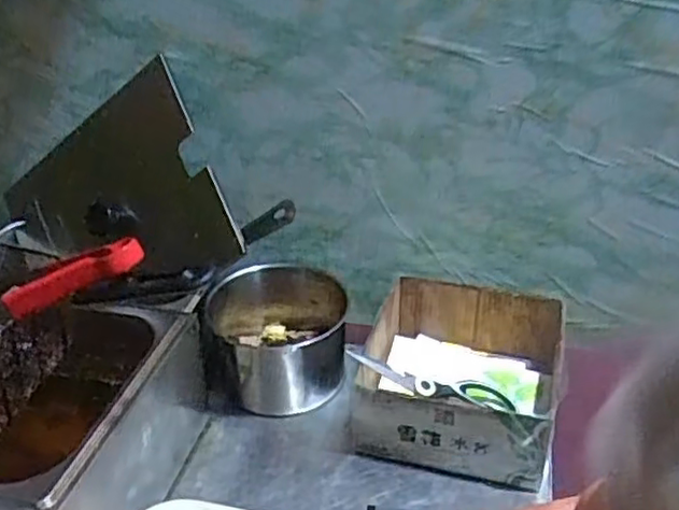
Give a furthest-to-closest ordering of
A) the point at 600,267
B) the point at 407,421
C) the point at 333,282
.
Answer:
the point at 333,282 > the point at 600,267 > the point at 407,421

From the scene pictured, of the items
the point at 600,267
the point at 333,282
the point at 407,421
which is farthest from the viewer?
the point at 333,282

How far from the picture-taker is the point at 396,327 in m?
0.934

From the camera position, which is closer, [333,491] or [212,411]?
[333,491]

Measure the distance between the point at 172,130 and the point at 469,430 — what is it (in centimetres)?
47.9

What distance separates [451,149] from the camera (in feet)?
2.655

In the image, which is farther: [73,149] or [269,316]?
[269,316]

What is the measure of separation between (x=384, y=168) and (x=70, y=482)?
1.563ft

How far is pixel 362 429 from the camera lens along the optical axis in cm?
76.5

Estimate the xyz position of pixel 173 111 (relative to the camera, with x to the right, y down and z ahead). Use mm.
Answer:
(-195, -169, 832)

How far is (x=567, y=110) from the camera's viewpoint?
73.8 cm

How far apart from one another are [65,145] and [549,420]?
2.077 ft

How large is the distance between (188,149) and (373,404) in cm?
38.2

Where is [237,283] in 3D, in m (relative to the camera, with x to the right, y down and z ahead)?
(-0.135, 0.038, 0.939)

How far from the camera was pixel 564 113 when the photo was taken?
2.428 ft

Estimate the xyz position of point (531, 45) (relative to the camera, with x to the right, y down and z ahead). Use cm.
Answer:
(19.5, -21.3, 72.4)

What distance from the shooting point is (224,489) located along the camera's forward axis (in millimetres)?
754

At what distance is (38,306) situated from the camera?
0.586m

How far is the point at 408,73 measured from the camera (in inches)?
30.60

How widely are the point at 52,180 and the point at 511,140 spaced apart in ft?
1.882

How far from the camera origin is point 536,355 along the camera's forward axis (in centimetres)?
89.9

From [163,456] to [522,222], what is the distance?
48.4 centimetres
